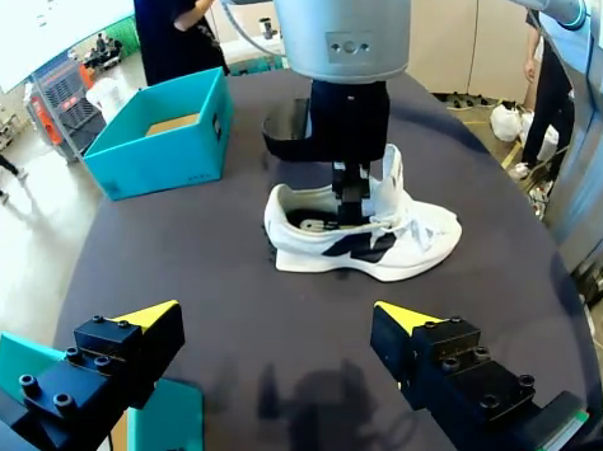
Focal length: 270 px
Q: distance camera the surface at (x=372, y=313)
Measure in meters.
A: Relative to the camera, the surface at (x=372, y=313) sits at a depth of 0.342 m.
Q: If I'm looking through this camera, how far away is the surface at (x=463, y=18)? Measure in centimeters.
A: The range from the camera to the surface at (x=463, y=18) is 149.3 cm.
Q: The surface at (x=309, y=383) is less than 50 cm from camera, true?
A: Yes
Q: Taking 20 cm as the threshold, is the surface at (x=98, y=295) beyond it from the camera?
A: Yes
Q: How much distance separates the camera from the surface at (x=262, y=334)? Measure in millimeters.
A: In camera coordinates, the surface at (x=262, y=334) has a depth of 336 mm.
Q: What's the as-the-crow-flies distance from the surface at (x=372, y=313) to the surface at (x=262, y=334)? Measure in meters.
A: The 3D distance between the surface at (x=372, y=313) and the surface at (x=262, y=334) comes to 0.148 m.
